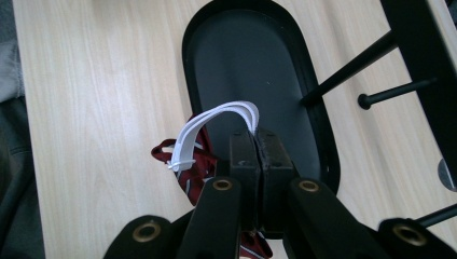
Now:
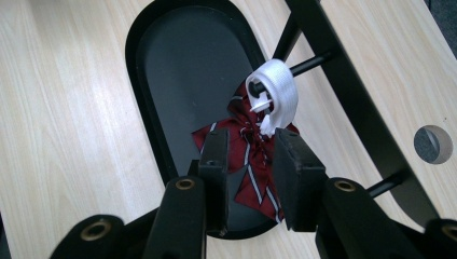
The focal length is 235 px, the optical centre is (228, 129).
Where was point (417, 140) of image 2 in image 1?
[441, 167]
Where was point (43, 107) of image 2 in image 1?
[90, 85]
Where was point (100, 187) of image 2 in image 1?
[138, 171]
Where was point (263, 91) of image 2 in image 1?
moved
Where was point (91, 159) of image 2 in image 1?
[131, 142]
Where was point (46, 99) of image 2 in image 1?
[94, 78]
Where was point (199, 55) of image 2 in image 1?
[248, 57]
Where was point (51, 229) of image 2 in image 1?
[85, 205]
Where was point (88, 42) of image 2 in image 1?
[142, 28]
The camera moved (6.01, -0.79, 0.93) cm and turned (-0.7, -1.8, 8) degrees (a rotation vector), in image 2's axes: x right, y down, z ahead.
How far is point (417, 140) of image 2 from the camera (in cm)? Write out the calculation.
In image 1: (441, 167)
Lens distortion: small
Corrected for the turn = (441, 167) rotated by (0.7, 1.8, -8) degrees = (458, 134)
Parallax in x = 458 − 417 = 41 px
Pixels from centre = 458 − 228 = 230 px
Depth = (focal length × move right − pixels from centre × move ahead) / parallax = (235 × 6.01 − 230 × 0.93) / 41 = (1412.35 − 213.9) / 41 = 1198.45 / 41 = 29.2 cm
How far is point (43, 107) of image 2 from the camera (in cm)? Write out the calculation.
In image 1: (90, 85)
Lens distortion: small
Corrected for the turn = (90, 85) rotated by (0.7, 1.8, -8) degrees = (95, 102)
Parallax in x = 95 − 43 = 52 px
Pixels from centre = 95 − 228 = -133 px
Depth = (focal length × move right − pixels from centre × move ahead) / parallax = (235 × 6.01 − (-133) × 0.93) / 52 = (1412.35 − (-123.69)) / 52 = 1536.04 / 52 = 29.5 cm
